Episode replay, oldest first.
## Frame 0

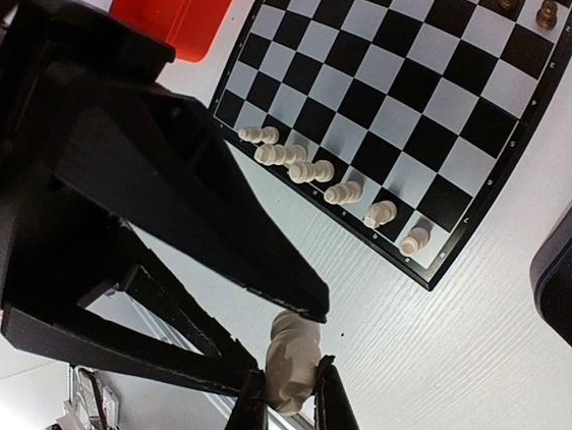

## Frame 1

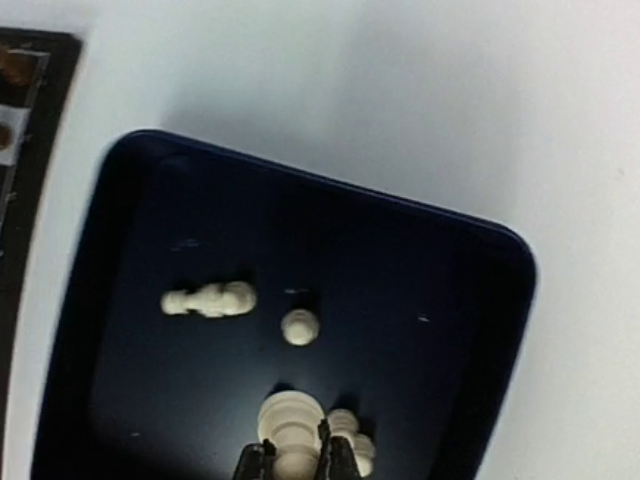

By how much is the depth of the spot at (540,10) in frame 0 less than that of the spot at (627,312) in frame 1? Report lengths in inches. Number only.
3.4
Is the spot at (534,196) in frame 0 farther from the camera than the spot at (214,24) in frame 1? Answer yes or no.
no
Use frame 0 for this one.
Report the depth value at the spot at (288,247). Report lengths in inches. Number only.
3.9
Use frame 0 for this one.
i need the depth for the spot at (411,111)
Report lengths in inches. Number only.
9.4
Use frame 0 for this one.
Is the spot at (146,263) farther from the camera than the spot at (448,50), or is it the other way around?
spot at (448,50)
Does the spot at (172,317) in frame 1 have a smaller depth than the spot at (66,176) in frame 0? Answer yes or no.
no
